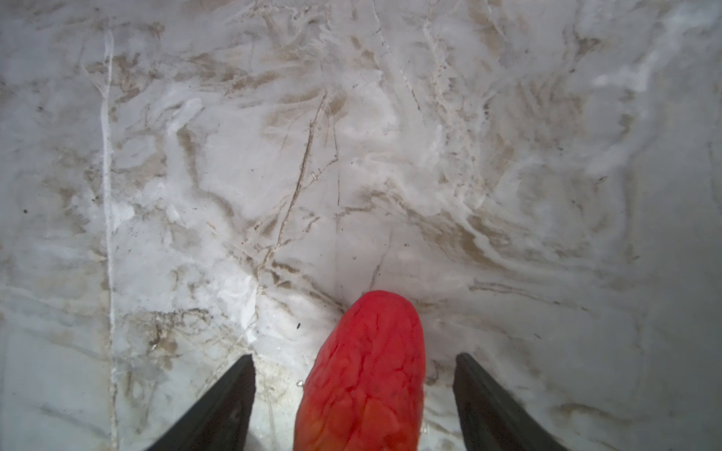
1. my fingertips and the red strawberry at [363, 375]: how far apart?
Approx. 0.5 centimetres
